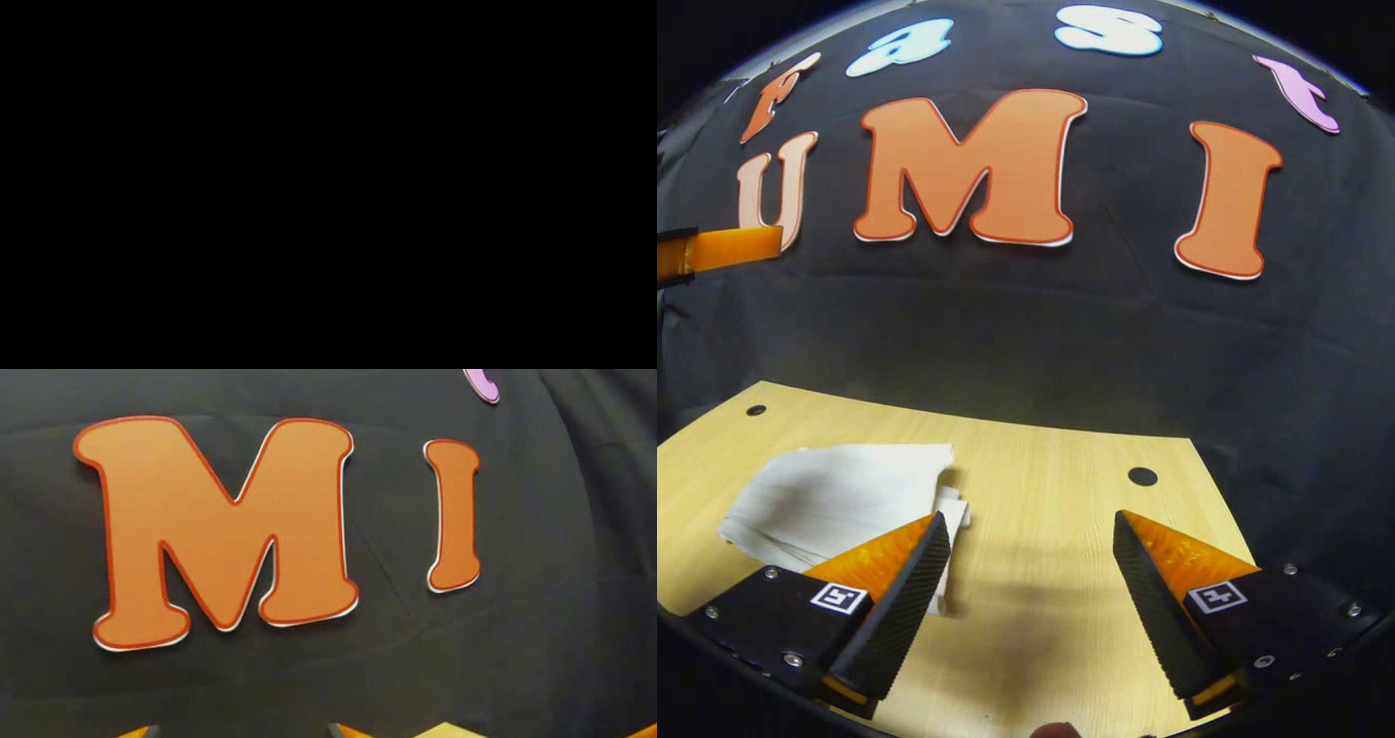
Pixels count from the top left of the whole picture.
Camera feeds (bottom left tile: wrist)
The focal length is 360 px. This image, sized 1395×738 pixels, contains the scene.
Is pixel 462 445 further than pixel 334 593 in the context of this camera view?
Yes

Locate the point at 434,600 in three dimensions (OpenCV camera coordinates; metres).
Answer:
(0.202, 0.096, 0.632)

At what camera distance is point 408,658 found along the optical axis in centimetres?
60.4

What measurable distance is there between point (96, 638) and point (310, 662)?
29.8 centimetres

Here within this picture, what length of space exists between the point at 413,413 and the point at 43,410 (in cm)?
56.1

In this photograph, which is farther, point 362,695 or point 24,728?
point 362,695

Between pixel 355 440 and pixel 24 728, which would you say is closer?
pixel 24 728

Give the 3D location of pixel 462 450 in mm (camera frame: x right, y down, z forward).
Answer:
(279, -233, 650)

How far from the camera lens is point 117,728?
0.344m

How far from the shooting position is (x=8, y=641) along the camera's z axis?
270mm

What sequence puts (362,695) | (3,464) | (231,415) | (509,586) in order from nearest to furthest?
(3,464) → (231,415) → (362,695) → (509,586)

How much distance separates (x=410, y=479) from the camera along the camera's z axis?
0.568 meters

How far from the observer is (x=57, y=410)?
0.287m

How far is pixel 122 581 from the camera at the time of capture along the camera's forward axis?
0.344 metres

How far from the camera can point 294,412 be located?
44.2 centimetres

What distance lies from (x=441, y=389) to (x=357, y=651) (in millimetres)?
583

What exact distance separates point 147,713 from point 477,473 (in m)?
0.768

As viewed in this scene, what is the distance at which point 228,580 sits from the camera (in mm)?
410

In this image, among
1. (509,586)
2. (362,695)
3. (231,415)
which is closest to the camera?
(231,415)

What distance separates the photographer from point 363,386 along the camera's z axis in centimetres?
50.6

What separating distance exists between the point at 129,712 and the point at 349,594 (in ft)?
1.175

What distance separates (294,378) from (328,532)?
25.4 centimetres

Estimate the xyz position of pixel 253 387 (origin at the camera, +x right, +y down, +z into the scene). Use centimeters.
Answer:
(-8.4, -25.0, 40.9)
